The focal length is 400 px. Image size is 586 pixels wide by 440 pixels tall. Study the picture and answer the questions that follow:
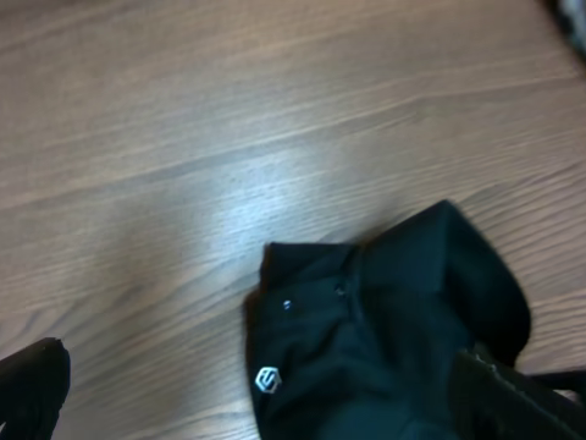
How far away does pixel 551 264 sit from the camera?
0.418 metres

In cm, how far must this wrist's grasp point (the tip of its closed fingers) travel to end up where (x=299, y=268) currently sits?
24.2

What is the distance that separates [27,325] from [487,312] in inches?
14.65

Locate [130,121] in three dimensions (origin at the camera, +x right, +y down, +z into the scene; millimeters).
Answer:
(-143, -86, 337)

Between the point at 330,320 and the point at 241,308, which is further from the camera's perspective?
the point at 241,308

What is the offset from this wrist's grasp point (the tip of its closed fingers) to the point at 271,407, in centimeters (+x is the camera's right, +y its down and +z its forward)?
(-0.9, 11.7, 22.2)

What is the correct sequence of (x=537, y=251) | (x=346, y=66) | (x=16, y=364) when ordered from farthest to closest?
(x=537, y=251), (x=346, y=66), (x=16, y=364)

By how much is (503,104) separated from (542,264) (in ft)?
0.545

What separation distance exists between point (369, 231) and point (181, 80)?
22.1 centimetres

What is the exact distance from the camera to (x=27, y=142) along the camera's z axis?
1.039 ft

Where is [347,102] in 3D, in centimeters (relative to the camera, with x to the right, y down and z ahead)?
(5.1, -11.2, 38.2)

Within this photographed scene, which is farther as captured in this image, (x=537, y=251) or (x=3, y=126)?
(x=537, y=251)

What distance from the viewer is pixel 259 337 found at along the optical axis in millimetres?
323

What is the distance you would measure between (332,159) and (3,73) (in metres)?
0.297

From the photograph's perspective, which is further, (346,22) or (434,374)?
(346,22)

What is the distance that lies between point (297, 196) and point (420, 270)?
0.123 meters

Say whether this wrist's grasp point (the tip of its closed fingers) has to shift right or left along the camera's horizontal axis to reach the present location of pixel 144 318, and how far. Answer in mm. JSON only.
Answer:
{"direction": "left", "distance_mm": 118}

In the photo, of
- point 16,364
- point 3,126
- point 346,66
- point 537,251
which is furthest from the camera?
point 537,251

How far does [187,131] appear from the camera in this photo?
0.347 metres

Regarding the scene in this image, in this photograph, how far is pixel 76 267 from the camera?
0.318m

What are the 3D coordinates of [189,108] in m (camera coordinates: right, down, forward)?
(-0.093, -0.100, 0.349)

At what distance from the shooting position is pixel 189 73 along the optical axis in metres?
0.352

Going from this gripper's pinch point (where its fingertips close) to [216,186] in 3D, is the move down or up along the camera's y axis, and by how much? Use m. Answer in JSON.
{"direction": "up", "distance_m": 0.064}

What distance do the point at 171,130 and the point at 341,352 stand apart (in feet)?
0.774

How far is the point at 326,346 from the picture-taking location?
0.316 meters

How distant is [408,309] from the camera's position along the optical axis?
1.076 feet

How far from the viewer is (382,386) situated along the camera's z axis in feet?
1.043
